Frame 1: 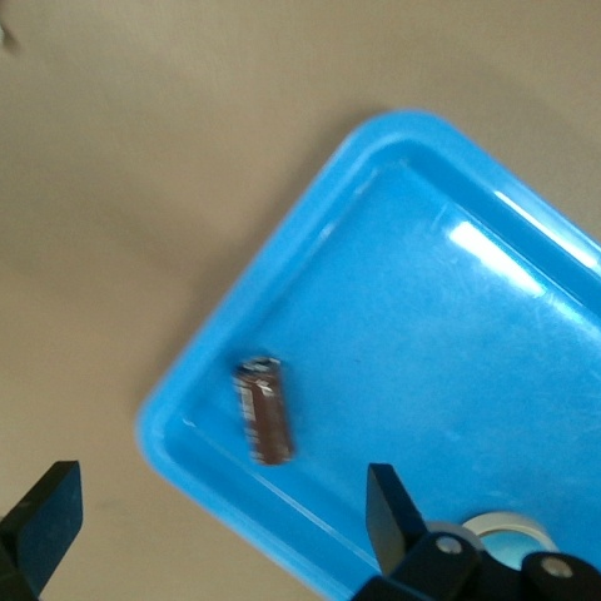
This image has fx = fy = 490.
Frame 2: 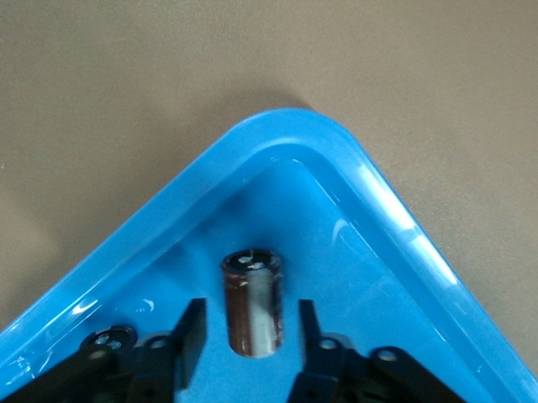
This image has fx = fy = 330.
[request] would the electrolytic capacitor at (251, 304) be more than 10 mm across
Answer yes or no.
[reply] yes
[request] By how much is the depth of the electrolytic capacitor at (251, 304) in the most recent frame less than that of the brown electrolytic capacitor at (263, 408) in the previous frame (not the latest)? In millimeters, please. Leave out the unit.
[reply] 128
